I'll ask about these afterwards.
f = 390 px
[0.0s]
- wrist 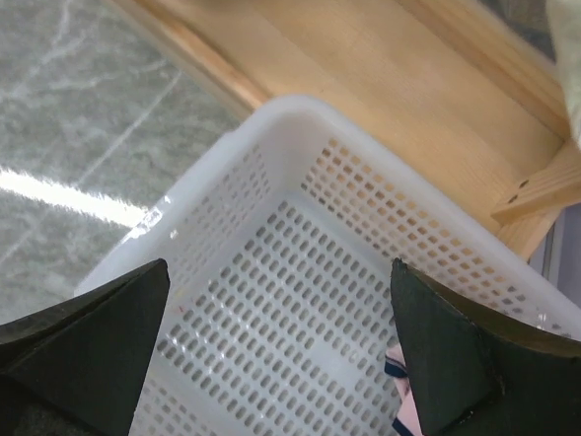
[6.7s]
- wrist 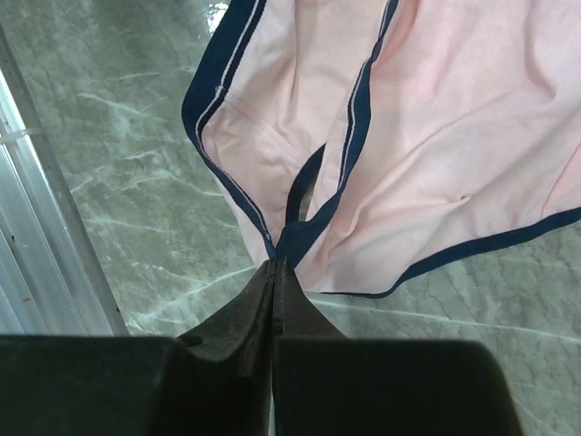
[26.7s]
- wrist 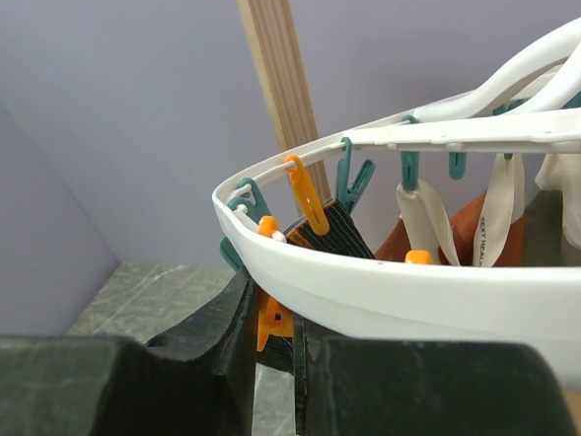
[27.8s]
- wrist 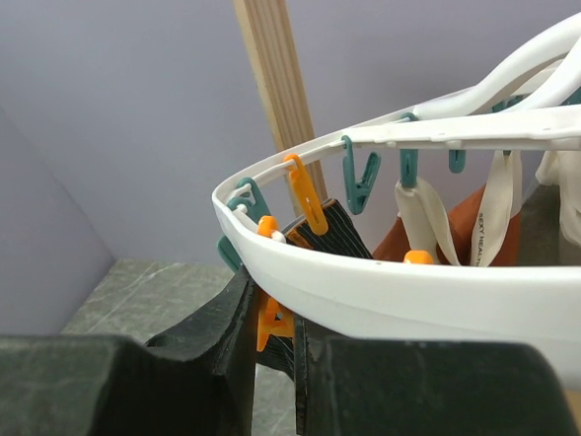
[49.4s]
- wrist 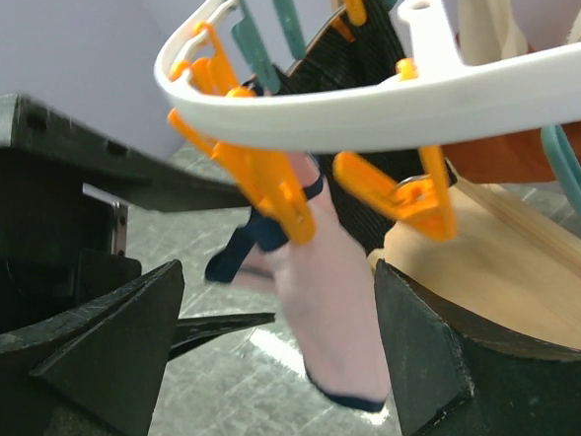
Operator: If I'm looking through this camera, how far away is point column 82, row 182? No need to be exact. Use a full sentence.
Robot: The z-distance from the camera to point column 82, row 182 is 7 inches.
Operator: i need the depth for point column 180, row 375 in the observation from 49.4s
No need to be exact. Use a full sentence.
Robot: Point column 180, row 375 in the observation from 49.4s is at a depth of 24 inches.
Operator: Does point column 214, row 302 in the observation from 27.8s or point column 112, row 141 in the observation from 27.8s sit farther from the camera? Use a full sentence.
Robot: Checking point column 214, row 302 in the observation from 27.8s against point column 112, row 141 in the observation from 27.8s, the farther from the camera turns out to be point column 112, row 141 in the observation from 27.8s.
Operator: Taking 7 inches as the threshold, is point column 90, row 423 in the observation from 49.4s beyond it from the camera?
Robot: nope
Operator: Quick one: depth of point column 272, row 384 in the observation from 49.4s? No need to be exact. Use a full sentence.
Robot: The depth of point column 272, row 384 in the observation from 49.4s is 21 inches.
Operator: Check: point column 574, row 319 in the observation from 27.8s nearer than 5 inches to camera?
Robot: yep
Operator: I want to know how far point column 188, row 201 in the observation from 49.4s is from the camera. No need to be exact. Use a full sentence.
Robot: Point column 188, row 201 in the observation from 49.4s sits 8 inches from the camera.
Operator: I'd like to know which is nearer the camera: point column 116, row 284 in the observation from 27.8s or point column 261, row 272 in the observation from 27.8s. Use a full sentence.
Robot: Comparing point column 116, row 284 in the observation from 27.8s and point column 261, row 272 in the observation from 27.8s, the smaller distance from the camera belongs to point column 261, row 272 in the observation from 27.8s.
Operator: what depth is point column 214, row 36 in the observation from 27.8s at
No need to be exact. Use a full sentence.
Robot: From where the picture was taken, point column 214, row 36 in the observation from 27.8s is about 20 inches away.
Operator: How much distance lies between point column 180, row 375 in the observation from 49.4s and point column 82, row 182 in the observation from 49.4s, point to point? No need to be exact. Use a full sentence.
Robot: Taking depth into account, point column 180, row 375 in the observation from 49.4s and point column 82, row 182 in the observation from 49.4s are 20 inches apart.
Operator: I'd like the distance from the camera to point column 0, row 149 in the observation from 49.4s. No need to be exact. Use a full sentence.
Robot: Point column 0, row 149 in the observation from 49.4s is at a depth of 6 inches.
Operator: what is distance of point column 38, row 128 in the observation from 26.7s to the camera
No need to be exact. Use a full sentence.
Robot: Relative to the camera, point column 38, row 128 in the observation from 26.7s sits at a depth of 29 inches.
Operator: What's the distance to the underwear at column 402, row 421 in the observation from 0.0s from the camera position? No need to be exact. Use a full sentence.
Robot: The estimated depth of the underwear at column 402, row 421 in the observation from 0.0s from the camera is 12 inches.
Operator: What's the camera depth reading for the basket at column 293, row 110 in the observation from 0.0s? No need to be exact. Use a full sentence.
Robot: The basket at column 293, row 110 in the observation from 0.0s has a depth from the camera of 11 inches.
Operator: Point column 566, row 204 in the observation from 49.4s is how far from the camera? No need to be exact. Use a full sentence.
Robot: From the lens, point column 566, row 204 in the observation from 49.4s is about 22 inches away.
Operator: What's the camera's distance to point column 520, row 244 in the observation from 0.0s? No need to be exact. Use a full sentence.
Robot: The camera sees point column 520, row 244 in the observation from 0.0s at a depth of 13 inches.
